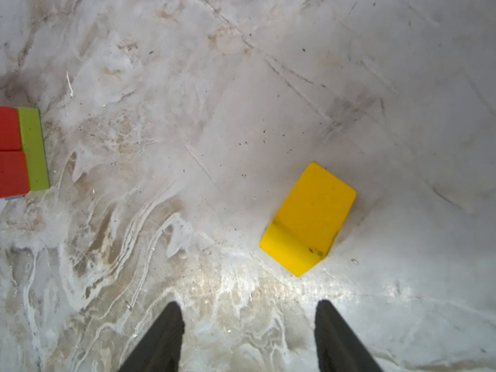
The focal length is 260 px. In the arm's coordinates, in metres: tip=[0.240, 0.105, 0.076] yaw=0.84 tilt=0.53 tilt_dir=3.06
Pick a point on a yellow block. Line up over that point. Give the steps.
Yellow block: pixel (310, 216)
Where the gripper would land: (276, 261)
Gap right in the picture ~ 0.018 m
Gap up in the picture ~ 0.024 m
Picture right, in the arm's axes = (cos(yaw), sin(yaw)) = (cos(0.84), sin(0.84)) = (0.667, 0.745)
Picture up, in the arm's axes = (-sin(yaw), cos(yaw)) = (-0.745, 0.667)
Move = gap right * picture right + gap up * picture up = 0.018 * (0.667, 0.745) + 0.024 * (-0.745, 0.667) = (-0.006, 0.029) m
Target = tip + move = (0.240, 0.105) + (-0.006, 0.029) = (0.234, 0.134) m
Length of the move = sqrt((-0.006)**2 + 0.029**2) = 0.030 m
Lined up before the move (within 0.02 m)? 0.030 >= 0.02, so no
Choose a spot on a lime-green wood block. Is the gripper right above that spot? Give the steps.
Lime-green wood block: pixel (31, 133)
Where the gripper would land: (276, 261)
Gap right in the picture ~ -0.190 m
Gap up in the picture ~ 0.066 m
Picture right, in the arm's axes = (cos(yaw), sin(yaw)) = (cos(0.84), sin(0.84)) = (0.667, 0.745)
Picture up, in the arm's axes = (-sin(yaw), cos(yaw)) = (-0.745, 0.667)
Move = gap right * picture right + gap up * picture up = -0.190 * (0.667, 0.745) + 0.066 * (-0.745, 0.667) = (-0.176, -0.098) m
Target = tip + move = (0.240, 0.105) + (-0.176, -0.098) = (0.064, 0.007) m
Length of the move = sqrt((-0.176)**2 + (-0.098)**2) = 0.201 m
Lined up (within 0.02 m)? 0.201 >= 0.02, so no
